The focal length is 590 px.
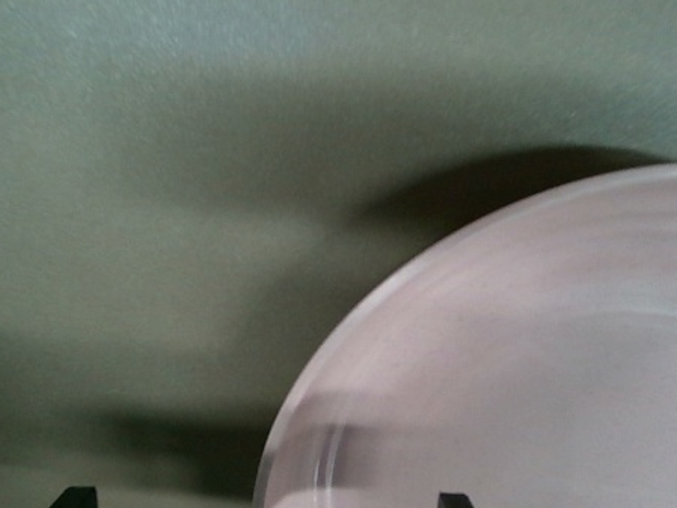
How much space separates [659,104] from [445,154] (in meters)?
0.051

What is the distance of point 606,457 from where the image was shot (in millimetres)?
167

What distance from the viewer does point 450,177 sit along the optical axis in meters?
0.150

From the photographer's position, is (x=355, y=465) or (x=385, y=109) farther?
(x=355, y=465)

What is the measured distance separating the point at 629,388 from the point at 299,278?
3.75 inches

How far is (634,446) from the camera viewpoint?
0.166m

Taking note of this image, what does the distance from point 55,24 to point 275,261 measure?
0.077 metres

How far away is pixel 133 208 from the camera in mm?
149

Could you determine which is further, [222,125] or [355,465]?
[355,465]

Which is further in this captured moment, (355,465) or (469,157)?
(355,465)

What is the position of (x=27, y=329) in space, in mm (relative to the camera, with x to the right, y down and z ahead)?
(-87, 21, 157)

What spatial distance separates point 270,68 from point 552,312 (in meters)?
0.093

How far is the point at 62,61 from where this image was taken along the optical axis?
0.140 metres

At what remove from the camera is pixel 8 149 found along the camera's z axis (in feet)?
0.474

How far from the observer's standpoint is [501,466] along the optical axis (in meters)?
0.167

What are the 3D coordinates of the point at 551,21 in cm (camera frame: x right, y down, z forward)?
(4.8, -5.3, 14.1)

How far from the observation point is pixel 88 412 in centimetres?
16.4

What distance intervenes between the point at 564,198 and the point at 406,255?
42mm

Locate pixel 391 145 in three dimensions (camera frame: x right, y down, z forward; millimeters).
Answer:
(13, -26, 147)

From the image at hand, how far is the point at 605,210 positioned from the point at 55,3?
0.138 metres

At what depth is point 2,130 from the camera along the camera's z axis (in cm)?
14.3
